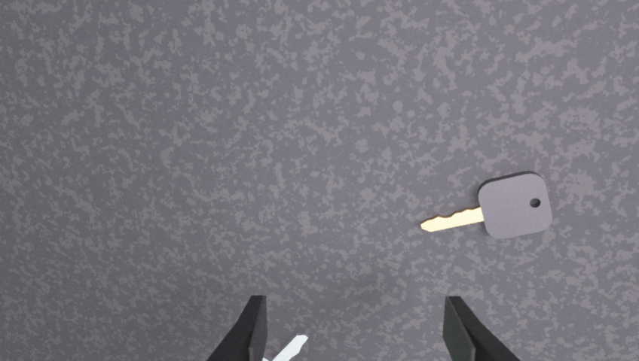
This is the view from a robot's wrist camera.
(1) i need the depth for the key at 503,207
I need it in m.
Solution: 0.185 meters
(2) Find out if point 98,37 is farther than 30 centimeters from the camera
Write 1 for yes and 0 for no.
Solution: 0
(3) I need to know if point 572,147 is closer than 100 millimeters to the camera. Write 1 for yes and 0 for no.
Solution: 0
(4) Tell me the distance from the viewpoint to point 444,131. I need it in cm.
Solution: 18.4 centimeters
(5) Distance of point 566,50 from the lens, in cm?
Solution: 16.6 centimeters
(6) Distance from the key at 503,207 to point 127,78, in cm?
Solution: 16.7 centimeters
